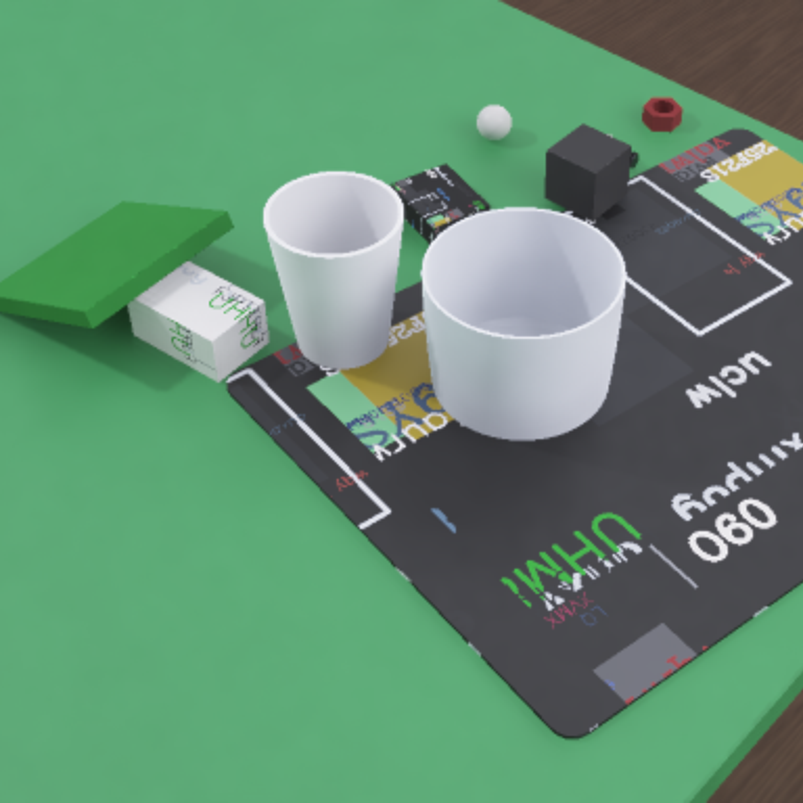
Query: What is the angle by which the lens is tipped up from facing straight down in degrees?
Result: Roughly 45 deg
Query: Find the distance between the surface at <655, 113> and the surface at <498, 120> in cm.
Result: Roughly 11.8 centimeters
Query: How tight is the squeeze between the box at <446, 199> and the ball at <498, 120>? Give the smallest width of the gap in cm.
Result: Roughly 5.5 centimeters
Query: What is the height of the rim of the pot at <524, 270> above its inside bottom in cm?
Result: Roughly 8.3 centimeters
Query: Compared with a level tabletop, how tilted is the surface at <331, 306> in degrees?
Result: Roughly 83 deg
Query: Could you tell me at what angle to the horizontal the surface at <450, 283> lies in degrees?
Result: Roughly 87 deg
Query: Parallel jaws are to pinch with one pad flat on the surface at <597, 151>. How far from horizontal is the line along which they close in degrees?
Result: Roughly 90 deg
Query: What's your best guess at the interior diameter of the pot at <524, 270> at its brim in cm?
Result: Roughly 11.4 centimeters
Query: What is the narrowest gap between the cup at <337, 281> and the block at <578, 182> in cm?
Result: Roughly 16.0 centimeters
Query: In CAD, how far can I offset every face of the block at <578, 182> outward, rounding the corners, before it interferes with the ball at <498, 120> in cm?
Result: Roughly 6.3 centimeters
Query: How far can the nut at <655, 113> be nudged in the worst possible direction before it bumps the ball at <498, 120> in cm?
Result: Roughly 10.0 centimeters
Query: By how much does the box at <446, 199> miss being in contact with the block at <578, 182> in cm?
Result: Roughly 4.8 centimeters
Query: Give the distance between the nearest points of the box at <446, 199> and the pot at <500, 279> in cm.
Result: Roughly 8.2 centimeters
